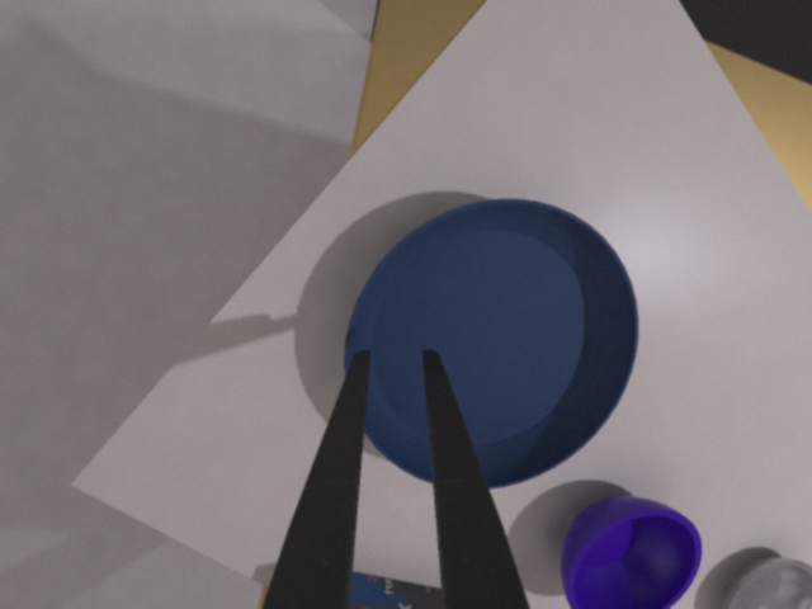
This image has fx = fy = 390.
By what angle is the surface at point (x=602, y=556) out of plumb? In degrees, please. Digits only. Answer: 90
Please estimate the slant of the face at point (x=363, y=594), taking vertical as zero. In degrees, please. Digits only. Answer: 0
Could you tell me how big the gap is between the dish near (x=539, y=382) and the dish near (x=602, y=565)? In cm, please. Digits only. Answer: 4.3
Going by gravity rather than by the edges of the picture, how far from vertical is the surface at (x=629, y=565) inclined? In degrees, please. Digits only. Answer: 42
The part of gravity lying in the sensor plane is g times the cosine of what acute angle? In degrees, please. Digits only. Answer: 73
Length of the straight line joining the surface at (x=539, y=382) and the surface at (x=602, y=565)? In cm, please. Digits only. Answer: 13.5
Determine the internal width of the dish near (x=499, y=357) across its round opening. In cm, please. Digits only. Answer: 12.9
